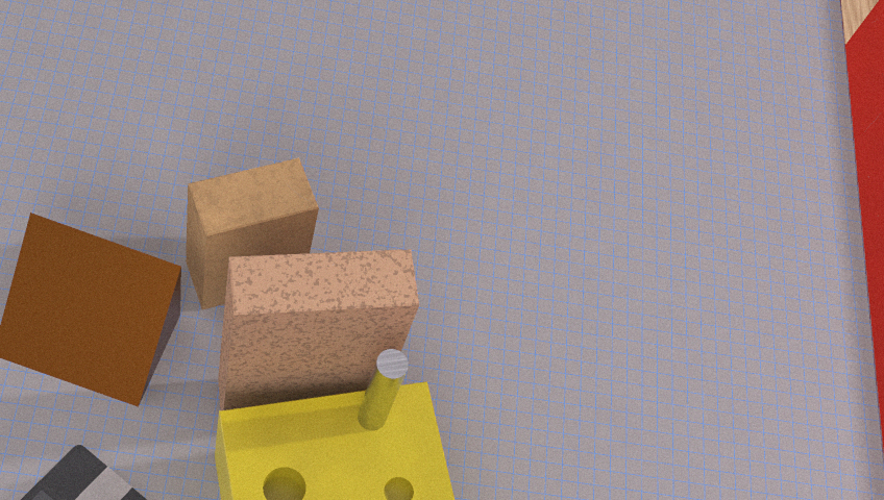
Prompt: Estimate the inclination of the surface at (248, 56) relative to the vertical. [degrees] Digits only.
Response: 90

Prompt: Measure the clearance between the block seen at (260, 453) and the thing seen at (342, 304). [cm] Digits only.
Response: 0.8

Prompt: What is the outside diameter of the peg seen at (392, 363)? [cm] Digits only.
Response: 1.3

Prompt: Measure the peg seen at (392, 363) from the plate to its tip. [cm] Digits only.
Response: 6.3

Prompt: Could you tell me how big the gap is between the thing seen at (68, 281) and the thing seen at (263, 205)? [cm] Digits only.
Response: 1.1

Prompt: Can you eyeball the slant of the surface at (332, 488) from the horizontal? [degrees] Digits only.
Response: 0

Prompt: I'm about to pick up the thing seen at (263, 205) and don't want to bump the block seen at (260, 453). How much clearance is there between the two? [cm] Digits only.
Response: 7.9

